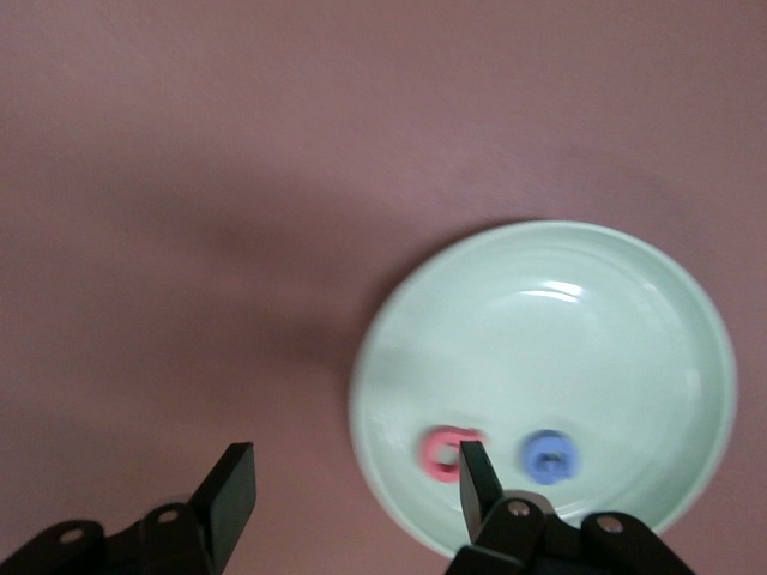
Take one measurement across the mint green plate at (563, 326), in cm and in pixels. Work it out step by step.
Physical size: about 19.9 cm
Edges: (350, 403), (733, 361)
Size in the image = sqrt((733 - 350)^2 + (403 - 361)^2) = 385 px
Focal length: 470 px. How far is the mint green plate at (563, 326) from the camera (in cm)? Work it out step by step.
Depth = focal length * physical size / size in the image = 470 * 19.9 / 385 = 24.3 cm
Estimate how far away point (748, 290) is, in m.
0.255
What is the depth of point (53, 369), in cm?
26.3
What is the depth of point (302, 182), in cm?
24.4
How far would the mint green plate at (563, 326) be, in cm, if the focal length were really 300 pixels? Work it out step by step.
Depth = focal length * physical size / size in the image = 300 * 19.9 / 385 = 15.5 cm
